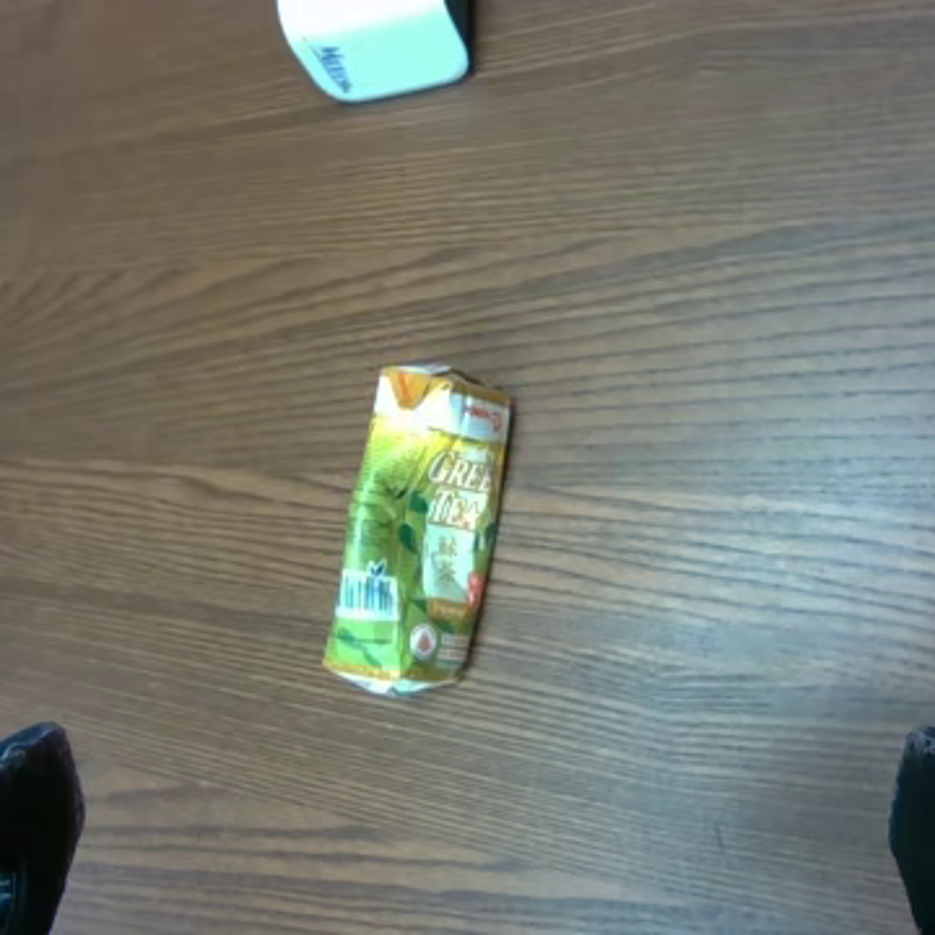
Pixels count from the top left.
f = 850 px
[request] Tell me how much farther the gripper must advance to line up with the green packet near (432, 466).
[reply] Estimated 25.2 cm.
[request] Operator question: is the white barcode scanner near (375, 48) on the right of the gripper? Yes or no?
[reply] No
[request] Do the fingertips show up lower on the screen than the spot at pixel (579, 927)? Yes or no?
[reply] No.
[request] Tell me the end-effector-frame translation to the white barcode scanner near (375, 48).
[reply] Move 5.6 cm left, 8.6 cm up and 40.2 cm forward.
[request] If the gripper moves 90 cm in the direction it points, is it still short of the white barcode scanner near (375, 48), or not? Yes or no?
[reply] No
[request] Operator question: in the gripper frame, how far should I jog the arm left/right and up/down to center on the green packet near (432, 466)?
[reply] The in-plane displacement from the gripper axis to the green packet near (432, 466) amounts to 2.2 cm left and 7.8 cm down.
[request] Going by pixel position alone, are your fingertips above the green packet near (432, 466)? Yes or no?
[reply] No.
